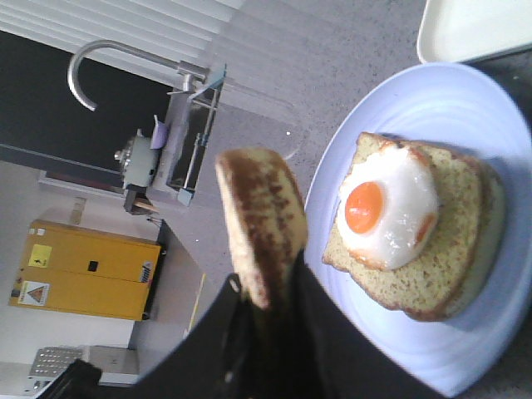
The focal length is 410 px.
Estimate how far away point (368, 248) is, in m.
0.275
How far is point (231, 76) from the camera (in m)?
0.922
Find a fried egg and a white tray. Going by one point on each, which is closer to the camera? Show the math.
Fried egg: at (386, 218), depth ≈ 26.3 cm
White tray: at (460, 31), depth ≈ 29.0 cm
Comparison: 26.3 < 29.0
Answer: fried egg
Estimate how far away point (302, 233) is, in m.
0.108
